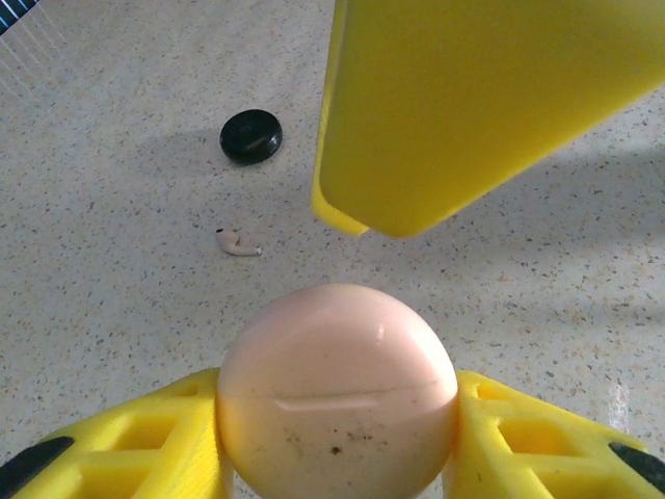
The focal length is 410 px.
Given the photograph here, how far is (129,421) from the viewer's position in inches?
2.68

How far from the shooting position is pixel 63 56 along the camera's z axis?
1.441 ft

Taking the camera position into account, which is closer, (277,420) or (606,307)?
(277,420)

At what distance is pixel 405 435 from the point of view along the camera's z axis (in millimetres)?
72

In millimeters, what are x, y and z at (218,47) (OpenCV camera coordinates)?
(-115, -204, 407)

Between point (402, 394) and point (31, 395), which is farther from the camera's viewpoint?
point (31, 395)

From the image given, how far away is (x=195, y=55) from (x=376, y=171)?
0.426m

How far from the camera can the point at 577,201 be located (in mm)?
261

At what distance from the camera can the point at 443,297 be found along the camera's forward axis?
9.49 inches

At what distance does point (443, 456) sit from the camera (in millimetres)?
74

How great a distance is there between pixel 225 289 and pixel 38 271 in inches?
5.85

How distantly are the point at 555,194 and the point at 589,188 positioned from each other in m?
0.023

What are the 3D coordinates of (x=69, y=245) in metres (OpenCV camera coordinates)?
(-0.198, -0.002, 0.302)

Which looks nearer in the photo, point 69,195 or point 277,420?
point 277,420

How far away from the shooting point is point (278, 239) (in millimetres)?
278

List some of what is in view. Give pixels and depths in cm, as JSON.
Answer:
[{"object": "black round disc", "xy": [250, 135], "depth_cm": 30.7}, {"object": "pale whitish earbud", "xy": [234, 245], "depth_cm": 27.4}, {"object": "charging case", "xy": [338, 395], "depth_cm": 7.1}]

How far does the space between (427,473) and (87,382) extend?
243mm

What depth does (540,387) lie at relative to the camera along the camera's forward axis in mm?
209
